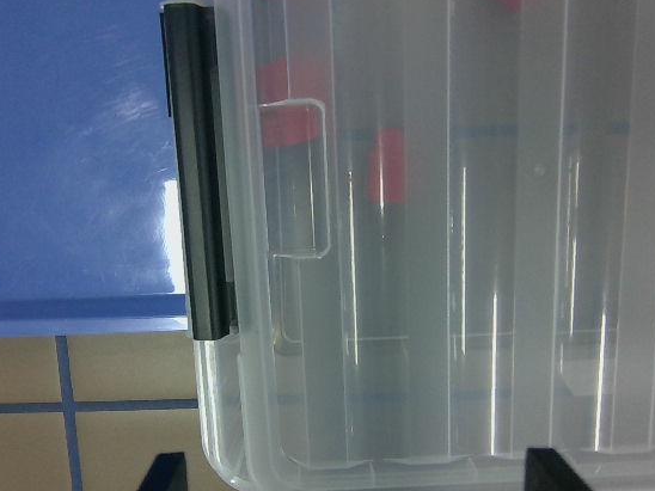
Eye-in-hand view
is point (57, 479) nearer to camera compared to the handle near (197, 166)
no
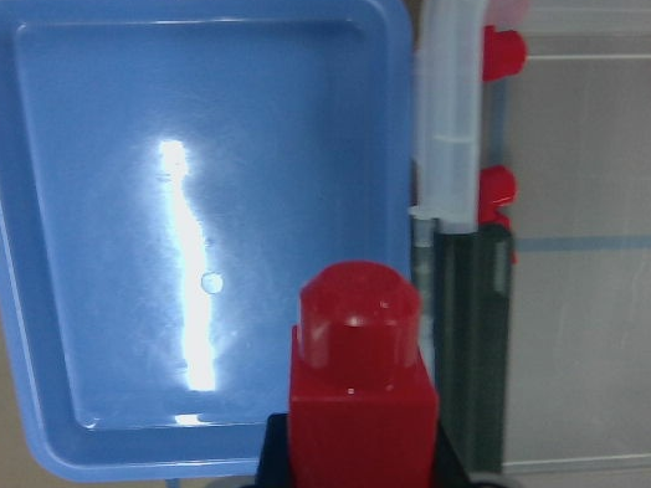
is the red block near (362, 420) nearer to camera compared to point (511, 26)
yes
